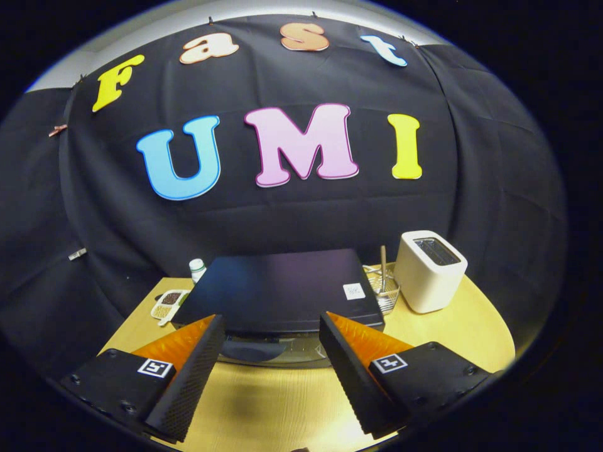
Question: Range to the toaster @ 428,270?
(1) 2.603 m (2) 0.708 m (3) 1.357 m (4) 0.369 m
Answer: 4

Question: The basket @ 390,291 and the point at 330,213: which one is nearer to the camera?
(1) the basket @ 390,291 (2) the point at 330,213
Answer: 1

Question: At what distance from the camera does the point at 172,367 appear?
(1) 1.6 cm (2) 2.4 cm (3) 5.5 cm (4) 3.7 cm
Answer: 3

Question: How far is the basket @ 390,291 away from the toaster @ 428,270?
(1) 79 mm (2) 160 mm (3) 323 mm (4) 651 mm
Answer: 2

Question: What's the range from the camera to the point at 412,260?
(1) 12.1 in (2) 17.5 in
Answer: 2

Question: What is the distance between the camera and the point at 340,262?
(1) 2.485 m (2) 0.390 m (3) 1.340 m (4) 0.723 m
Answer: 2

